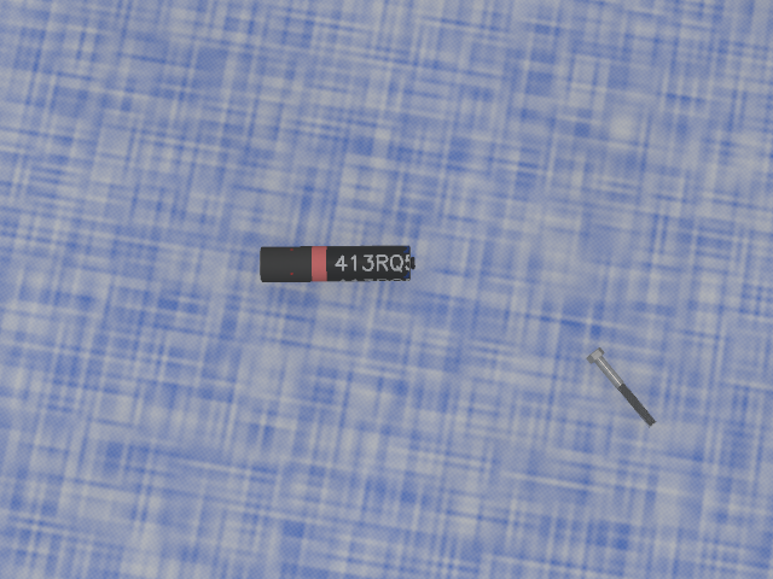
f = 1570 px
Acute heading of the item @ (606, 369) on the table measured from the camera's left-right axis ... 51 degrees
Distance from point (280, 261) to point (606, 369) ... 10cm
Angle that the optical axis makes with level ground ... 79 degrees
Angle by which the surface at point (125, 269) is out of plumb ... 90 degrees
